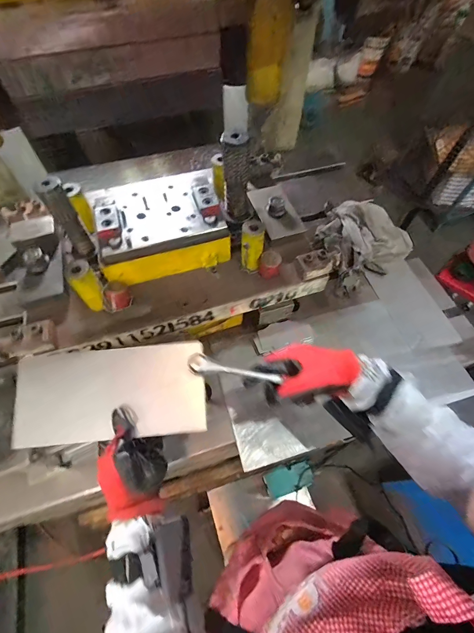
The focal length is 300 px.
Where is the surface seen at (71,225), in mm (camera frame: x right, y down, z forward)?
(-274, -151, 502)

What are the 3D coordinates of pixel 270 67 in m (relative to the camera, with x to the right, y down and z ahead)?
(0.034, -0.257, 0.312)

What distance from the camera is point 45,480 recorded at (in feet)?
1.81

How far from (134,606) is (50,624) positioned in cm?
152.0

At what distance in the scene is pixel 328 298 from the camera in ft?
2.41

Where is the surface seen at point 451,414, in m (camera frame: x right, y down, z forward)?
(0.272, 0.123, 0.384)

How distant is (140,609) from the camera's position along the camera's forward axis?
0.30 meters

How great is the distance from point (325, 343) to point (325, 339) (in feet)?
0.03

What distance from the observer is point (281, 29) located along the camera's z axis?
287 mm

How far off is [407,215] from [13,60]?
7.165 feet

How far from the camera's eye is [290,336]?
658 mm

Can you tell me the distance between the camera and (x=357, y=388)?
37.6 cm

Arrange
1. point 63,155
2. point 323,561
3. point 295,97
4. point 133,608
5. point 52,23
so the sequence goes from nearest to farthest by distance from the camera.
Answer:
point 52,23 → point 133,608 → point 323,561 → point 295,97 → point 63,155

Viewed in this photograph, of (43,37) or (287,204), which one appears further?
(287,204)

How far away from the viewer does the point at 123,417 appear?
0.40 metres

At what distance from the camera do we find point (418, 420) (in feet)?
1.17

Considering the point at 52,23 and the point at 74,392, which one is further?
the point at 74,392

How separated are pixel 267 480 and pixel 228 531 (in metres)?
0.24

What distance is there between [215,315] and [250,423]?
0.725ft

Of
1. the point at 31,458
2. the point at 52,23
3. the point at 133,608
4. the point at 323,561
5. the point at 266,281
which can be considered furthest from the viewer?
the point at 266,281

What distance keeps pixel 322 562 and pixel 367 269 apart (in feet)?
2.03

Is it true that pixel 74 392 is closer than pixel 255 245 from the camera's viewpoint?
Yes

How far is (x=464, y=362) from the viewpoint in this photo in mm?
657
